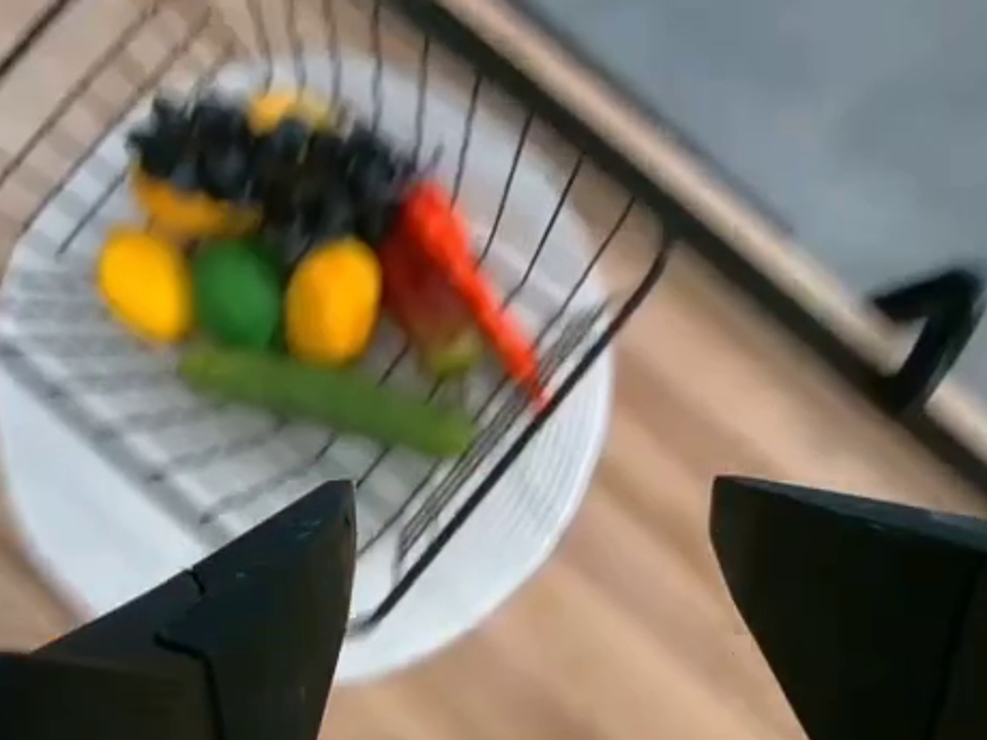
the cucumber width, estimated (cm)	3.2
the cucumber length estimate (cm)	16.4
